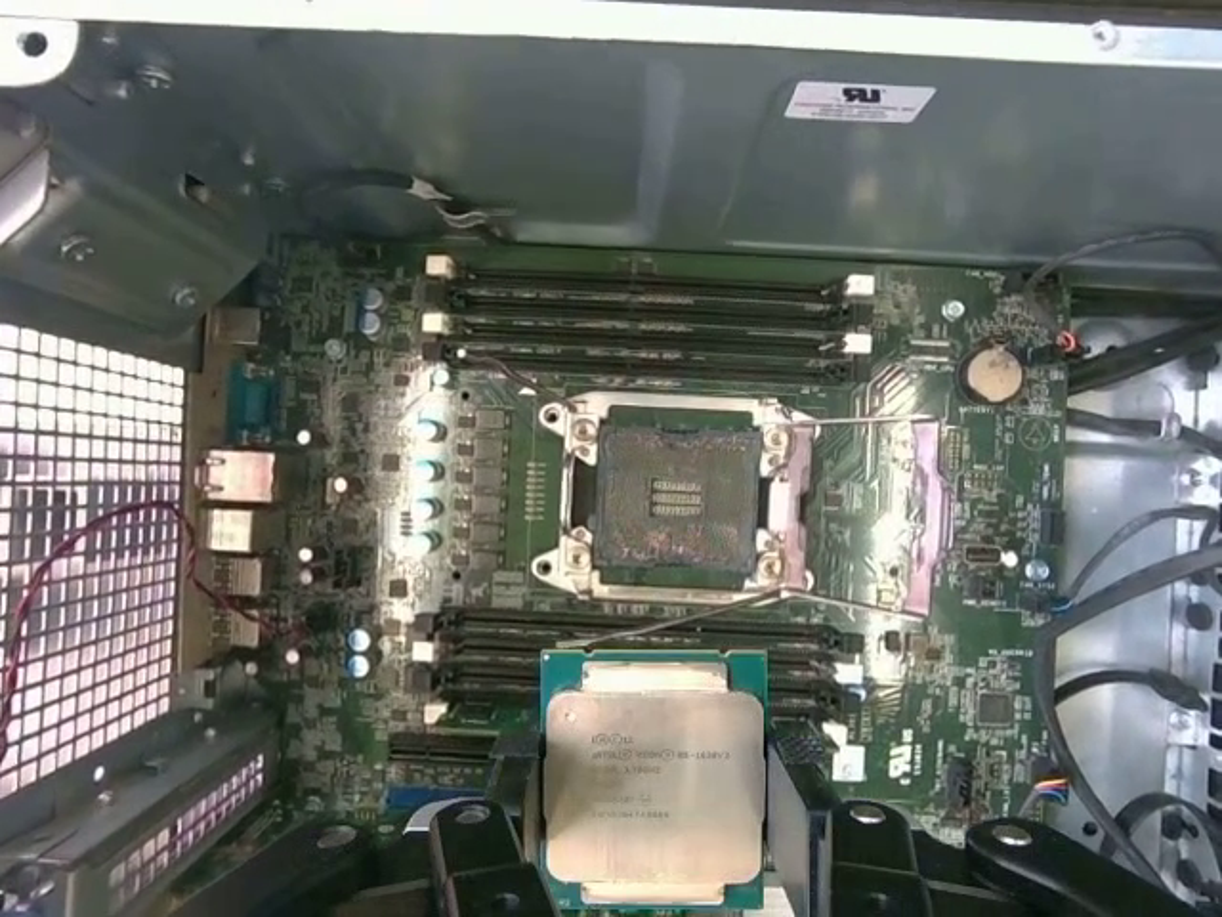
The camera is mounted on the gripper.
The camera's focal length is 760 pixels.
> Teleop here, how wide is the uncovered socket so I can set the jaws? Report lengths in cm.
9 cm
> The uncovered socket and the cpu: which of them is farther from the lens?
the uncovered socket
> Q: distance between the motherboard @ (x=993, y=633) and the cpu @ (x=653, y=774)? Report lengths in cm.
19 cm
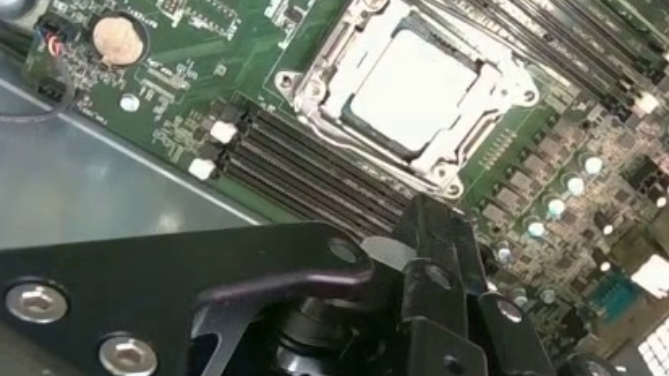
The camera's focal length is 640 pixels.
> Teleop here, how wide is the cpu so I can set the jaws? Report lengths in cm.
4 cm
